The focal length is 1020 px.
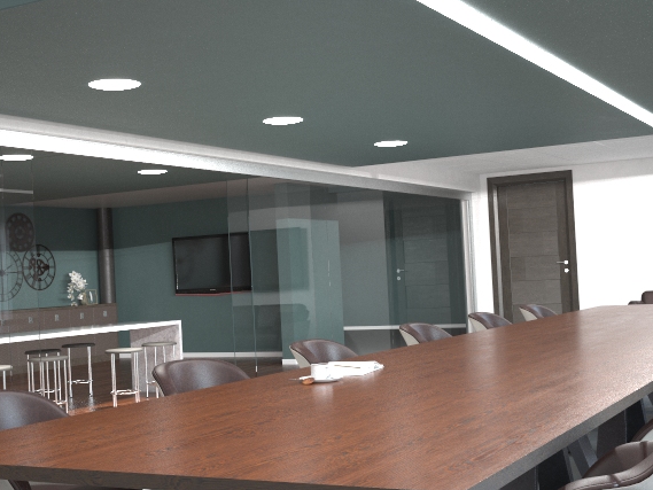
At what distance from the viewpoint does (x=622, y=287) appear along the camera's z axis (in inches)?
456

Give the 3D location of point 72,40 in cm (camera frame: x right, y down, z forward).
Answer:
(-100, -81, 402)

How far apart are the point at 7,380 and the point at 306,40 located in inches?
108

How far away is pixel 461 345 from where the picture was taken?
15.1 ft

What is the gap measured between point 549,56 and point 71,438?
319 cm

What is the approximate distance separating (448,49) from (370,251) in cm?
534

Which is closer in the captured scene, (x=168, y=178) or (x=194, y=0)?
(x=194, y=0)

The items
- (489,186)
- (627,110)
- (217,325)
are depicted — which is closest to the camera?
(627,110)

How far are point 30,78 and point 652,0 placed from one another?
8.96 ft

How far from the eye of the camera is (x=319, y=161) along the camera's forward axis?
28.4 ft

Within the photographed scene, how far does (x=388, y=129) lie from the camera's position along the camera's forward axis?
6947 millimetres

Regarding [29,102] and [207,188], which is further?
[207,188]

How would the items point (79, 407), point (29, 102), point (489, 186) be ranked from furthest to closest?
1. point (489, 186)
2. point (79, 407)
3. point (29, 102)

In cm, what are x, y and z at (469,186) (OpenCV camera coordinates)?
(170, -69, 1207)

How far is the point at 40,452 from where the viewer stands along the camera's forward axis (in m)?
2.17

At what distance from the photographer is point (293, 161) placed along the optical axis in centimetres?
843

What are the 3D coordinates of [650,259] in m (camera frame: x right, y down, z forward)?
(3.63, 0.17, 11.44)

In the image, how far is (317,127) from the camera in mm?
6722

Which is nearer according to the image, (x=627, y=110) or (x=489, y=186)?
(x=627, y=110)

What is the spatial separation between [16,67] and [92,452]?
274cm

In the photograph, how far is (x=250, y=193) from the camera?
7991 mm

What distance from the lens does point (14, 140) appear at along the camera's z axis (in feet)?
19.0

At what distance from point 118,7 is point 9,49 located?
78 cm
